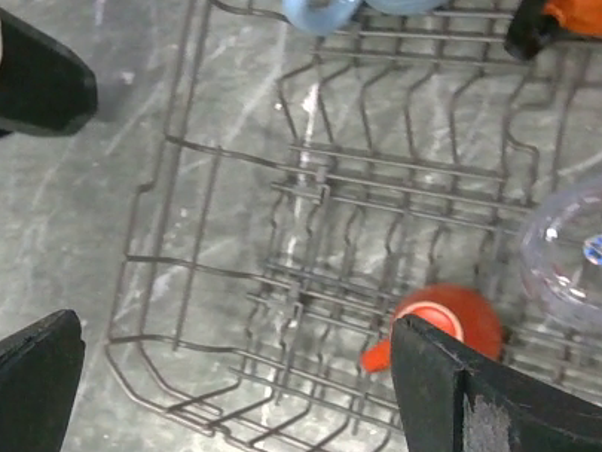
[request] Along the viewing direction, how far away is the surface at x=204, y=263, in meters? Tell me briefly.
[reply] Looking through the camera, the surface at x=204, y=263 is about 0.464 meters away.
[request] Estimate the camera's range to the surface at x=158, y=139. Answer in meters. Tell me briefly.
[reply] The range from the camera to the surface at x=158, y=139 is 0.491 meters.
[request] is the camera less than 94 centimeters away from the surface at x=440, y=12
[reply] Yep.
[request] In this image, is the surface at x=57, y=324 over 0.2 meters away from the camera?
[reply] Nope.
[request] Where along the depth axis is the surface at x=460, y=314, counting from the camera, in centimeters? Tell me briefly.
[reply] The range from the camera to the surface at x=460, y=314 is 32.3 centimeters.
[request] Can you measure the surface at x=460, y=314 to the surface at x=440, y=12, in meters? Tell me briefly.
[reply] The 3D distance between the surface at x=460, y=314 and the surface at x=440, y=12 comes to 0.203 meters.
